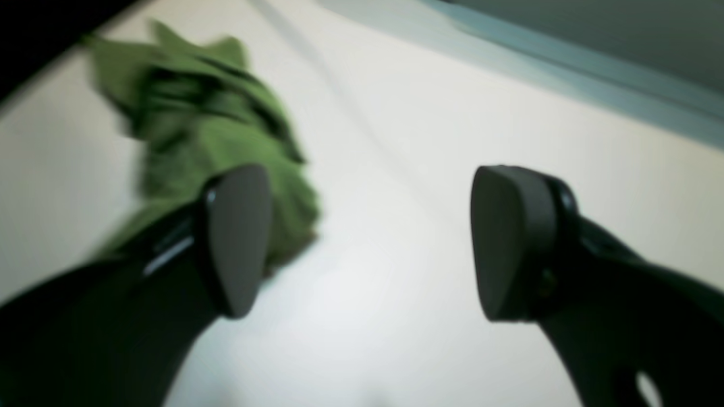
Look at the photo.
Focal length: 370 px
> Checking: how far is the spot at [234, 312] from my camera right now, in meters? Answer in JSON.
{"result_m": 0.09}
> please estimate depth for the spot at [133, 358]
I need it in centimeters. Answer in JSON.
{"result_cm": 6}
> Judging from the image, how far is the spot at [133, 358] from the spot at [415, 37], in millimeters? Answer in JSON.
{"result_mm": 409}
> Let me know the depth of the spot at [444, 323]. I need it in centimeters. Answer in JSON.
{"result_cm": 24}
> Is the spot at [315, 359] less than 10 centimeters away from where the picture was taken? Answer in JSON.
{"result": false}
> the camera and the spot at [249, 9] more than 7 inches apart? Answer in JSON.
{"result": true}
